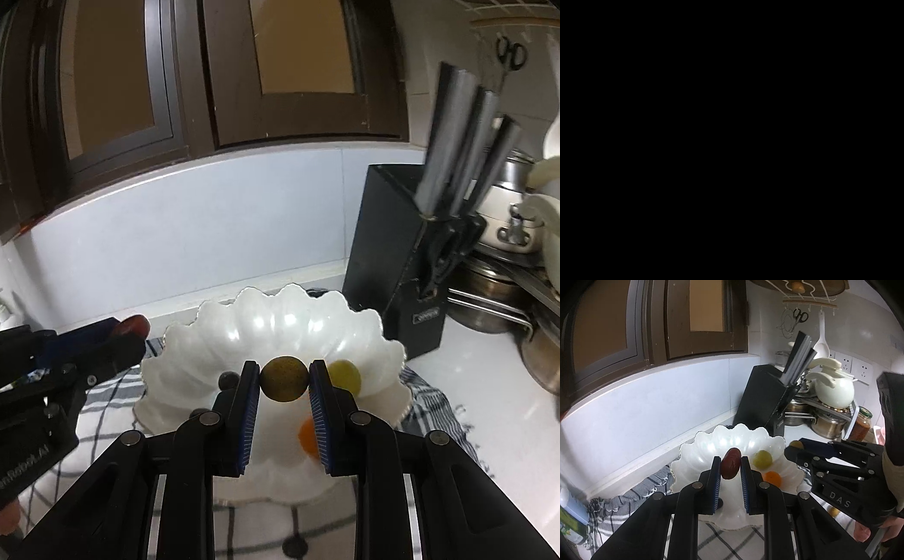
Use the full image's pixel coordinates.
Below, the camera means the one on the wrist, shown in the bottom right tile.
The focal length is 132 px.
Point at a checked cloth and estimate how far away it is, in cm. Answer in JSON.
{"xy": [732, 538], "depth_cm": 18.3}
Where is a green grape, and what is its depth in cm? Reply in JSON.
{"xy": [761, 459], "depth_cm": 29.8}
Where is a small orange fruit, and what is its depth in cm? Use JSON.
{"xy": [772, 478], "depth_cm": 25.5}
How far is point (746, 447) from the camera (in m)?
0.368
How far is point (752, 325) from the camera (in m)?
0.432
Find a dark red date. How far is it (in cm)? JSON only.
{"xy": [731, 463], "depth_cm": 11.5}
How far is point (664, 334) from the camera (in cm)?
26.0
